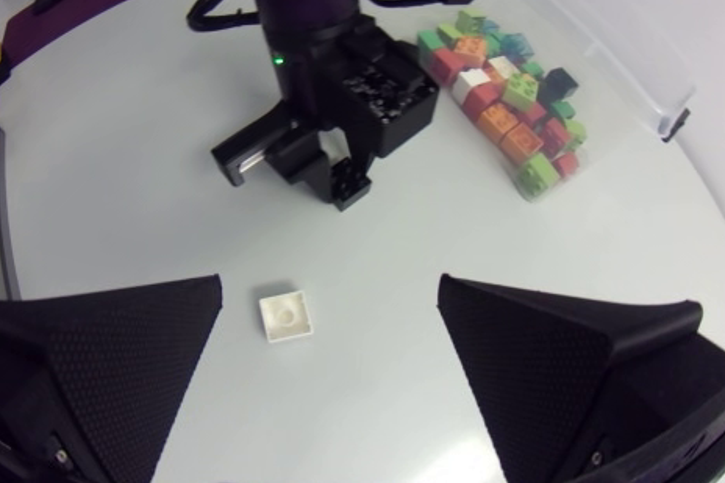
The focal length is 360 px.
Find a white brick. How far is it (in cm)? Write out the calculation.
Position in the image: (286, 313)
Edges: (280, 293), (290, 338)
Size in the image = √((290 − 280)² + (338 − 293)²) = 46 px
Real size ≈ 3.2 cm
Distance = focal length × real size / size in the image = 360 × 3.2 / 46 = 25.0 cm
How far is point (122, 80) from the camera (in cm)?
35.4
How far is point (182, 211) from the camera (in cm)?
28.4
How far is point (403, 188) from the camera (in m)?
0.310
